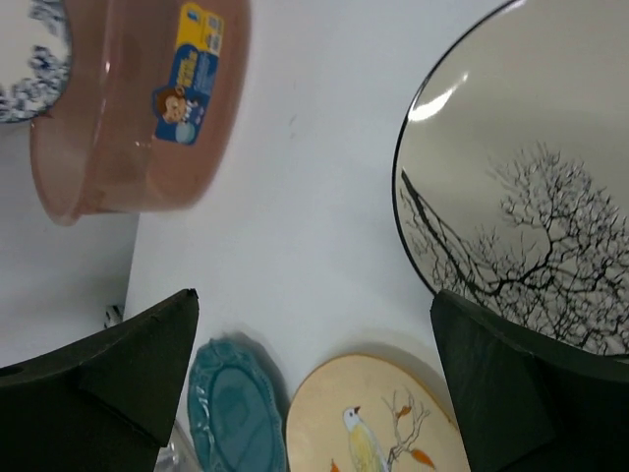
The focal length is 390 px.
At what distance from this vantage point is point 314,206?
378mm

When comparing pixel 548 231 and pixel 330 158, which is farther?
pixel 330 158

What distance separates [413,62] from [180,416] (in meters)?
0.566

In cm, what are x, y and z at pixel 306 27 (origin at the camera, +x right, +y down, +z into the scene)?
(-1.6, -21.5, 38.7)

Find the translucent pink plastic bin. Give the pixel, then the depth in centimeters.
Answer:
(128, 118), 37.7 centimeters

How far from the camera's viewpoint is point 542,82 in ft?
0.782

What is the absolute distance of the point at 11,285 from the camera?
0.695 m

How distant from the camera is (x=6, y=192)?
24.92 inches

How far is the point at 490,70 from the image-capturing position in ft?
0.852

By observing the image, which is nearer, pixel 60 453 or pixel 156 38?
pixel 60 453

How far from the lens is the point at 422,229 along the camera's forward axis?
0.947 ft

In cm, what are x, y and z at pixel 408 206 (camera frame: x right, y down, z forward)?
(6.6, -2.6, 29.6)

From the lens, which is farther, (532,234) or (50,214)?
(50,214)

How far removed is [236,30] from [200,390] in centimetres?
44.9

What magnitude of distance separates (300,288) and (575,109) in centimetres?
27.1

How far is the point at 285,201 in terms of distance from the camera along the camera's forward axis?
41.0cm

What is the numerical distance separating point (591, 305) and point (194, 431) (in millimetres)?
487

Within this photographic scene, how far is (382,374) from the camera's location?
0.306 metres
